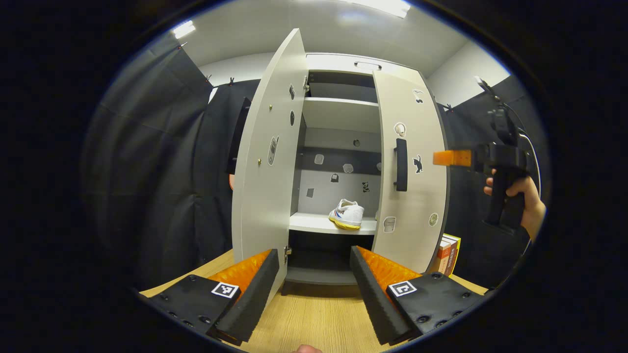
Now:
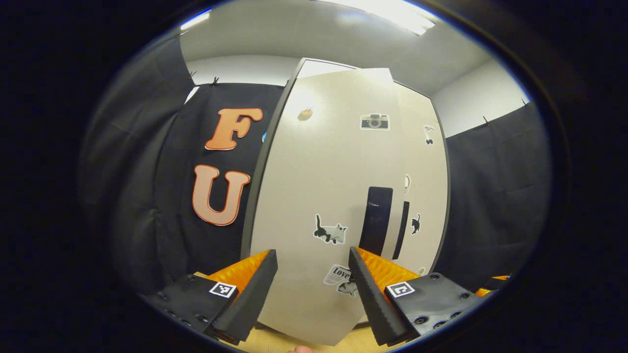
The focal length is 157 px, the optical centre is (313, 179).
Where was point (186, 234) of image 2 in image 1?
[224, 215]
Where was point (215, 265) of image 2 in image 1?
hidden
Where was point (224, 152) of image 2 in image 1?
hidden
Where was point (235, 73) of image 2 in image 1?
[247, 73]
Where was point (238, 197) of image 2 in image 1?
hidden
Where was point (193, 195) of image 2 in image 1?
[229, 181]
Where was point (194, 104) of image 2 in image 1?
[217, 103]
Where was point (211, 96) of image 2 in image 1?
[231, 94]
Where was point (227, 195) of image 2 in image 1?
hidden
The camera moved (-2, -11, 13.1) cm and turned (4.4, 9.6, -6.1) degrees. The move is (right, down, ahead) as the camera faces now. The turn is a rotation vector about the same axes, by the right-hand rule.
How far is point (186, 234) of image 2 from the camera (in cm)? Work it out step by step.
Match in image 1: (224, 215)
Lens distortion: too large to triangulate
Depth: about 68.2 cm
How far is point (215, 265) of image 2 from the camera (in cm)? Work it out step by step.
Match in image 1: hidden, so can't triangulate
Depth: about 69.3 cm
